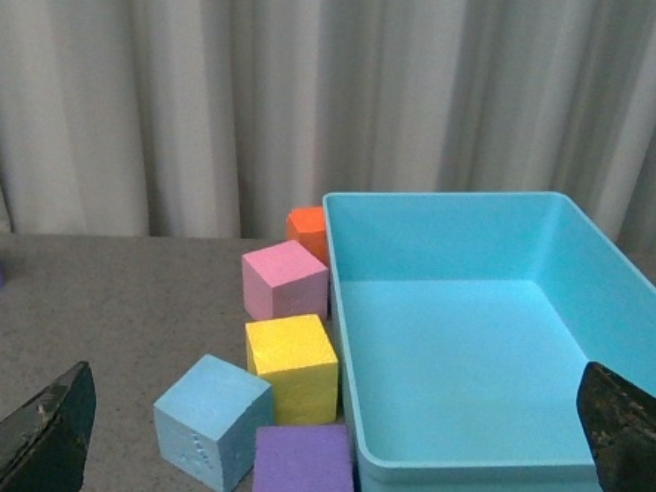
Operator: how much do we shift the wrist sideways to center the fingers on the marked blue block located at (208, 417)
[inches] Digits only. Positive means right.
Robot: -2.1
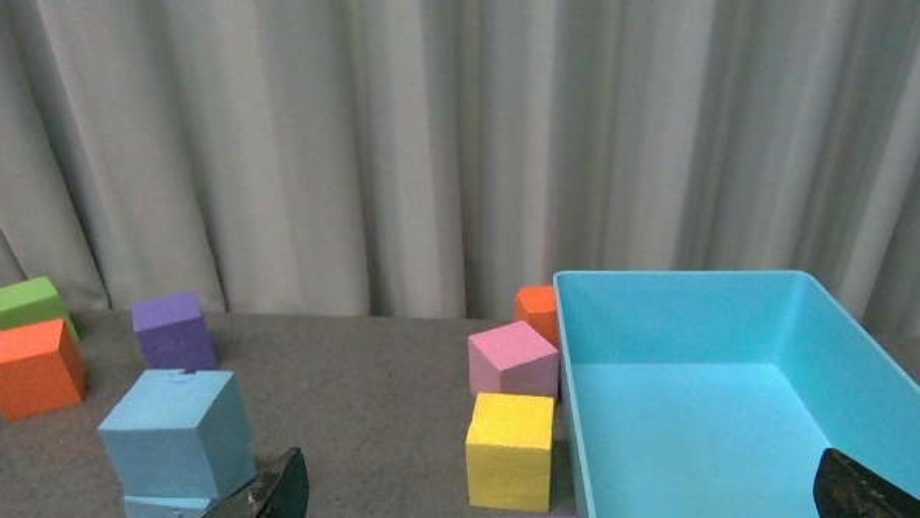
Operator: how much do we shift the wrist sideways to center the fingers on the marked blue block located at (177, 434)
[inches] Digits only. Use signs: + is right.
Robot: -8.0
